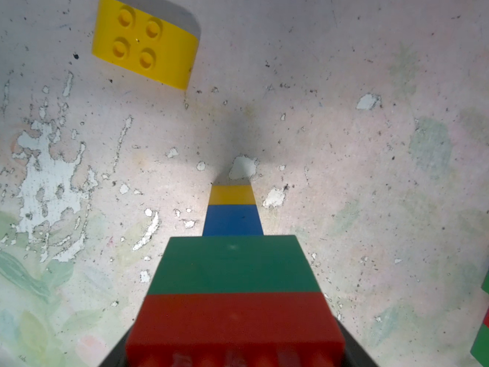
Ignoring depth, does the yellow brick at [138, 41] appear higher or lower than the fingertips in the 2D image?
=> Higher
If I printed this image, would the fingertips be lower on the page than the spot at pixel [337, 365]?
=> No
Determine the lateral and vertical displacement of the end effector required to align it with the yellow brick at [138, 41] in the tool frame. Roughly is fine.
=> Left: 6 centimetres / up: 9 centimetres
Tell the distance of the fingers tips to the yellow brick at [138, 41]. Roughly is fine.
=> 15 centimetres
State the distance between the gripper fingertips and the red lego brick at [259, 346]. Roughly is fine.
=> 3 centimetres
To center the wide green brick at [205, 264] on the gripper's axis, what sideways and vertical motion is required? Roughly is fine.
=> Left: 1 centimetre, up: 2 centimetres
